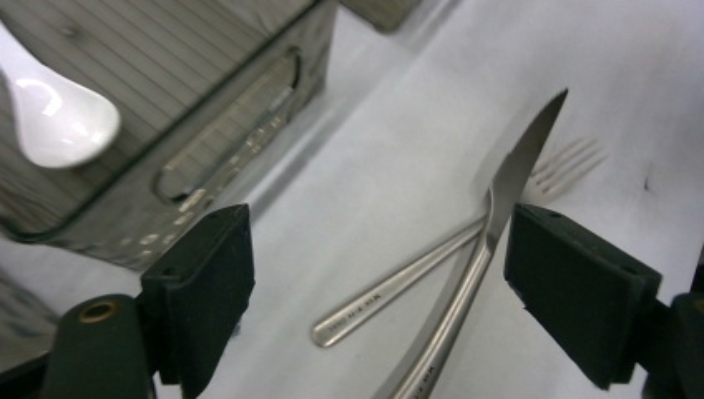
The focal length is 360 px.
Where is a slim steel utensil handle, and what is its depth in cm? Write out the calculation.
Position in the image: (356, 311)
Edge pixels: (314, 340), (481, 229)
Span in the image = √((481 - 314)² + (340 - 229)²) = 201 px
Actual span ≈ 10.9 cm
Depth = focal length · actual span / span in the image = 360 · 10.9 / 201 = 19.5 cm
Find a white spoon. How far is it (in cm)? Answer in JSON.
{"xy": [67, 118], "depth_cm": 17.1}
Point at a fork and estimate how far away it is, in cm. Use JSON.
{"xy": [558, 172], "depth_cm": 22.5}
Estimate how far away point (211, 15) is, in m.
0.223
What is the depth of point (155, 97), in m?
0.200
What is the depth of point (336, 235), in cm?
19.3
